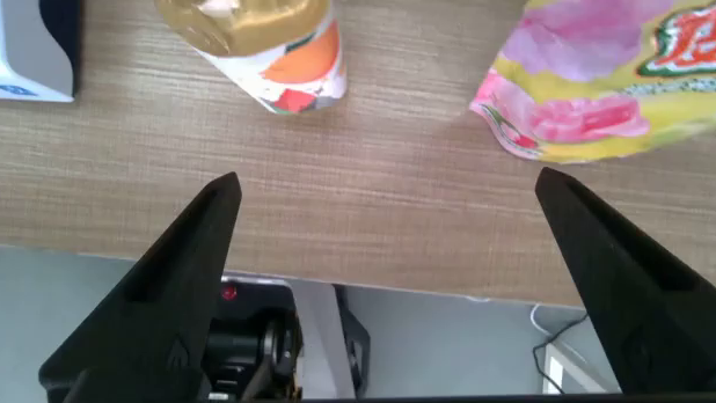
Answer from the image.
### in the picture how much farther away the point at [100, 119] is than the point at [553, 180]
15.5 centimetres

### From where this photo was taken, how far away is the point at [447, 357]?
99.8 centimetres

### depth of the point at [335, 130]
26.7 centimetres

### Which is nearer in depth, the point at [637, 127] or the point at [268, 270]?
The point at [637, 127]

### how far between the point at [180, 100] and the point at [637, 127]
28.5 centimetres

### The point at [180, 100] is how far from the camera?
26.9 centimetres

